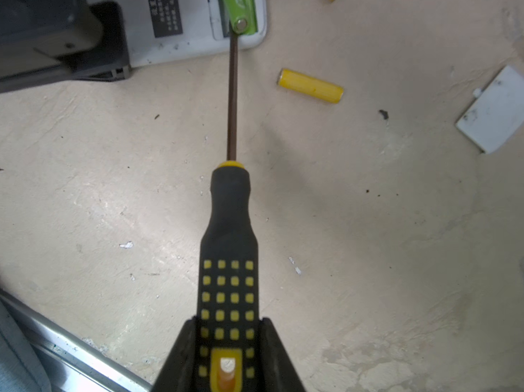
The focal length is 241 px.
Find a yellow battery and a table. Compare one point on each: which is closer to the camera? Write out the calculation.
Yellow battery: at (310, 90), depth ≈ 15.8 cm
Table: at (370, 230), depth ≈ 18.2 cm
Comparison: 15.8 < 18.2
Closer: yellow battery
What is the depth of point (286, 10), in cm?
15.9
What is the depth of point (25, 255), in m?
0.178
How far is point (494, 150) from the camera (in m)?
0.171
